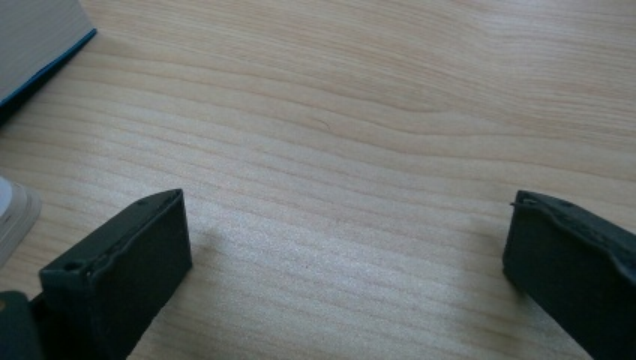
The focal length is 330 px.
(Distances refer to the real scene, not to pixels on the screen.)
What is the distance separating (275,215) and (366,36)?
8.8cm

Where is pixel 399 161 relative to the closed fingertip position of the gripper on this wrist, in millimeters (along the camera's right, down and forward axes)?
(20, -15, 0)

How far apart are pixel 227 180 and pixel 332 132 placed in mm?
40

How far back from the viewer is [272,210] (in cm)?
10.4

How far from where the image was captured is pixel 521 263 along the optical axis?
7.9 centimetres

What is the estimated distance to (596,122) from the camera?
118 mm

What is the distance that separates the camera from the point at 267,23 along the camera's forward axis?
0.468 feet

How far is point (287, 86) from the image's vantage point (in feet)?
0.416

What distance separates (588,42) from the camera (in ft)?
0.447

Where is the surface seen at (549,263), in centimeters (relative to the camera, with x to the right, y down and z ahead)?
(5.2, 1.8, 7.2)

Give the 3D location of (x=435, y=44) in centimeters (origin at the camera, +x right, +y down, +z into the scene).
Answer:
(5.0, -5.8, 13.7)

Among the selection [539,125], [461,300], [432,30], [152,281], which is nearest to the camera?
[152,281]

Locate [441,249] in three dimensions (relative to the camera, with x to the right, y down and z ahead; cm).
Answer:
(3.8, 2.1, 9.8)

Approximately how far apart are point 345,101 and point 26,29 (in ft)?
0.381

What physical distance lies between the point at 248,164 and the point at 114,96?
0.062 metres

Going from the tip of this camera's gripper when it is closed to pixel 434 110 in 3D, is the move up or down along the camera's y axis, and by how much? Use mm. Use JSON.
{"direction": "up", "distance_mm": 35}

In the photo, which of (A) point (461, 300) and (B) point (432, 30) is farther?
(B) point (432, 30)

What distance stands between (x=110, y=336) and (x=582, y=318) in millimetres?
91

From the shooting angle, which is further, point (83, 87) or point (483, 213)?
point (83, 87)

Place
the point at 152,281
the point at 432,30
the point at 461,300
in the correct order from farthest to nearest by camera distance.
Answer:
1. the point at 432,30
2. the point at 461,300
3. the point at 152,281

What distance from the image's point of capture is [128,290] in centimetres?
6.3

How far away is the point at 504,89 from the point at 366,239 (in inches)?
3.27

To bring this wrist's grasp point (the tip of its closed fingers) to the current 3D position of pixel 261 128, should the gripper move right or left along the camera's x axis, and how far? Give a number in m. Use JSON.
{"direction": "left", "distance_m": 0.029}

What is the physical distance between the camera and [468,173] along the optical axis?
0.110 m

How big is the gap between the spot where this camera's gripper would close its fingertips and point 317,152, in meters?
0.020

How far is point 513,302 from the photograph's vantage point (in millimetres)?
91
